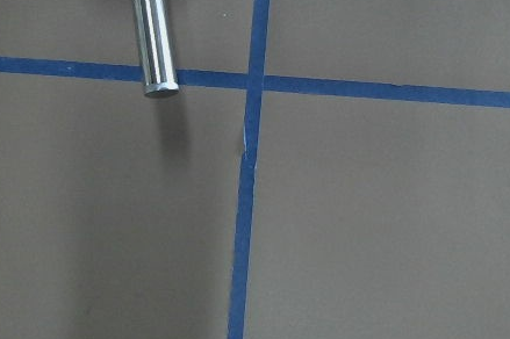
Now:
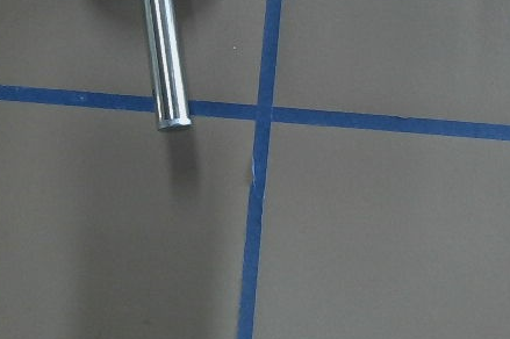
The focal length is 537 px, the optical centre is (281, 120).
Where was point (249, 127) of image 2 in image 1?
[240, 96]
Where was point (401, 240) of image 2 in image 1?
[396, 210]
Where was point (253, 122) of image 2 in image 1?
[244, 91]
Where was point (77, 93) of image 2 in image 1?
[64, 63]
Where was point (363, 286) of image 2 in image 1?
[357, 256]
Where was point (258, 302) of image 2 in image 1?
[251, 273]
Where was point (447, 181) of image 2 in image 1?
[443, 149]
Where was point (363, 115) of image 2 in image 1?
[356, 83]
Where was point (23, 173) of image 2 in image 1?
[11, 145]
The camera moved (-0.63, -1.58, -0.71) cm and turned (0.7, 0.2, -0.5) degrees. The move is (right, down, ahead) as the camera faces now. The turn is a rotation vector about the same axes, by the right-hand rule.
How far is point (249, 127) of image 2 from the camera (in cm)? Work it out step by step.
In image 1: (240, 96)
Lens distortion: small
With the camera's turn undone = (240, 96) rotated by (-0.7, -0.2, 0.5) degrees = (238, 102)
Shift in y = 102 - 127 = -25 px
Pixels from centre = 102 - 120 = -18 px
Depth = (focal length * move down - pixels from centre * move ahead) / shift = (537 * (-1.58) - (-18) * (-0.71)) / (-25) = (-848.46 - 12.78) / (-25) = -861.24 / (-25) = 34.4 cm
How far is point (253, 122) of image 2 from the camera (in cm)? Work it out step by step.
In image 1: (244, 91)
Lens distortion: small
With the camera's turn undone = (244, 91) rotated by (-0.7, -0.2, 0.5) degrees = (242, 97)
Shift in y = 97 - 122 = -25 px
Pixels from centre = 97 - 120 = -23 px
Depth = (focal length * move down - pixels from centre * move ahead) / shift = (537 * (-1.58) - (-23) * (-0.71)) / (-25) = (-848.46 - 16.33) / (-25) = -864.79 / (-25) = 34.6 cm
